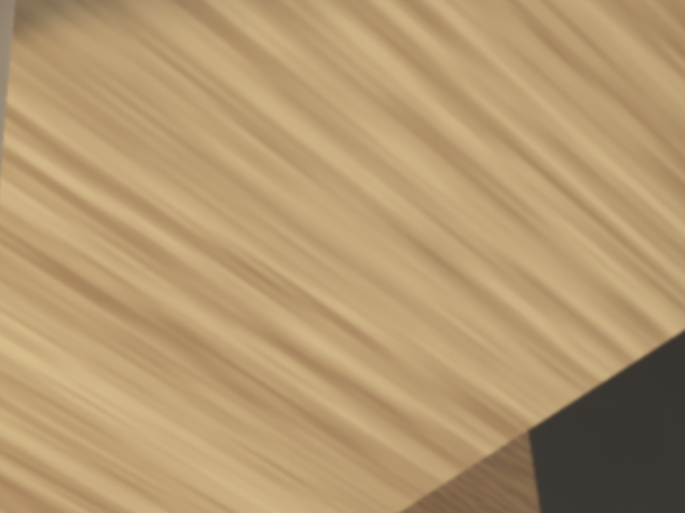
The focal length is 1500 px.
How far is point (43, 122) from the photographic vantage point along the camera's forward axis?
39.6cm

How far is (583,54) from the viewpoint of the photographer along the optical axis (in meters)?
0.384

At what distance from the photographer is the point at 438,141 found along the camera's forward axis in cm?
40.3

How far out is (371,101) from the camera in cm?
39.3

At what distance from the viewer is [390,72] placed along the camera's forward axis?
1.271ft

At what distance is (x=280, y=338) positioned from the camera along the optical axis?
45.2 centimetres

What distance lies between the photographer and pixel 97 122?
39.7 cm
